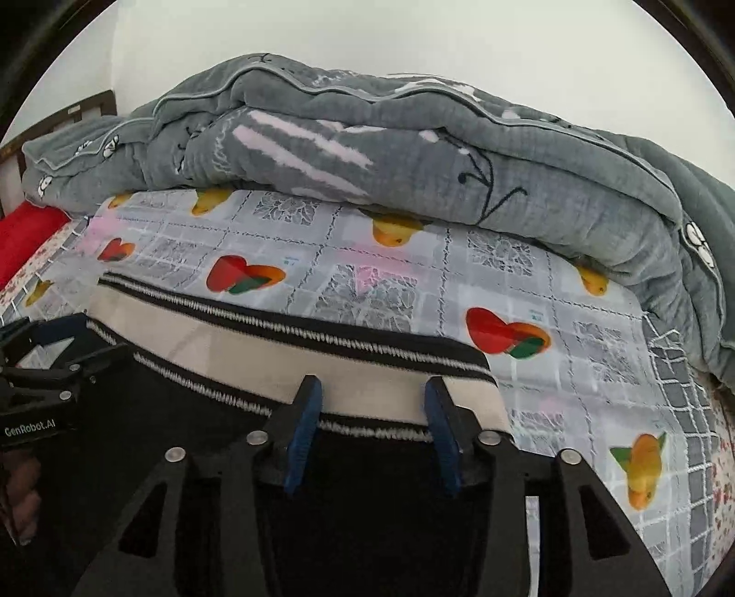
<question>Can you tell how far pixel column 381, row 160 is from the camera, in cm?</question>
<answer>24.0cm</answer>
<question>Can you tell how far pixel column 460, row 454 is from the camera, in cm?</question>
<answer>7.1cm</answer>
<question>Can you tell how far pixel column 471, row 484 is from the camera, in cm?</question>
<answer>6.2cm</answer>
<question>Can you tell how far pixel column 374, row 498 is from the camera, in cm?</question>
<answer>8.7cm</answer>
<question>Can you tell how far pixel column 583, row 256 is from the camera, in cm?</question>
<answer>25.4cm</answer>
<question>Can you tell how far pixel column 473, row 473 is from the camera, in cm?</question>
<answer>6.5cm</answer>
